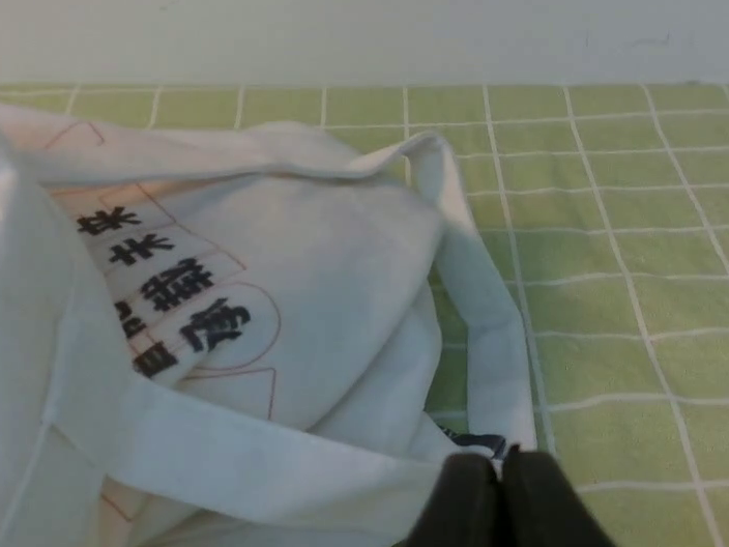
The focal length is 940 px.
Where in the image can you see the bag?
[223,325]

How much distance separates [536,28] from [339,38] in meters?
0.115

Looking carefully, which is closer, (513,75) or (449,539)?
(449,539)

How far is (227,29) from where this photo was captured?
55.6 centimetres

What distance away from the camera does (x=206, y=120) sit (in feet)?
1.807

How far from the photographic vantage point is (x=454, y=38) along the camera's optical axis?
0.546m

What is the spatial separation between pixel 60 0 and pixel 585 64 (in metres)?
0.302

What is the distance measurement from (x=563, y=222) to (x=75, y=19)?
0.310 m

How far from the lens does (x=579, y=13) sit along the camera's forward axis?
0.529 metres

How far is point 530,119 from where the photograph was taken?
1.738 ft

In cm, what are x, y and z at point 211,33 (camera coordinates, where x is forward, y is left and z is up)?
(55.9, 8.7, 13.9)

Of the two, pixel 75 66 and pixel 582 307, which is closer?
pixel 582 307

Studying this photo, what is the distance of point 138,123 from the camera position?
0.552 m

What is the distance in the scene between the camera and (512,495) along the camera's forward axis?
0.329 ft

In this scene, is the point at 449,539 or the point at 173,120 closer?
the point at 449,539

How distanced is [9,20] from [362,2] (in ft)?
0.665

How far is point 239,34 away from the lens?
558mm

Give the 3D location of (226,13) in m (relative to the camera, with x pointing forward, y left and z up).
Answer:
(0.551, 0.078, 0.148)
